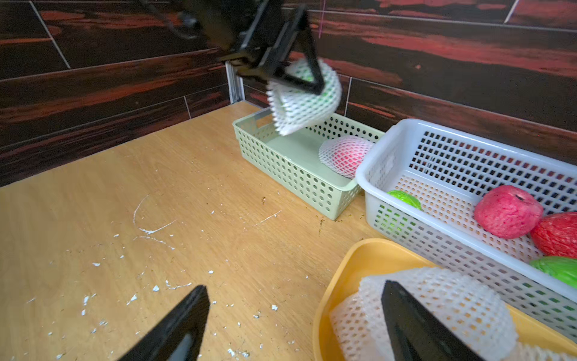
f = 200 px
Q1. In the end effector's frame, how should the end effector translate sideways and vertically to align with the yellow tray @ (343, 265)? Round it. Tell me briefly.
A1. It's 2 inches to the right and 4 inches down.

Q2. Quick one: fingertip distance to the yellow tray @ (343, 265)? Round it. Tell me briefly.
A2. Around 6 inches to the yellow tray @ (343, 265).

